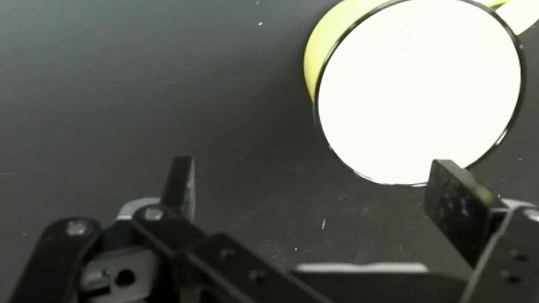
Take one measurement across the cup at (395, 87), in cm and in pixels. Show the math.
Physical size ≈ 9.7 cm
Edge pixels: (312, 98), (524, 71)
Apparent size = √((524 - 312)² + (98 - 71)²) = 214 px
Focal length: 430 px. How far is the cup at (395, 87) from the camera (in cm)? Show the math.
Distance = focal length · physical size / apparent size = 430 · 9.7 / 214 = 19.5 cm
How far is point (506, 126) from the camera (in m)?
0.209
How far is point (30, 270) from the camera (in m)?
0.093
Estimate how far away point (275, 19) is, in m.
0.273
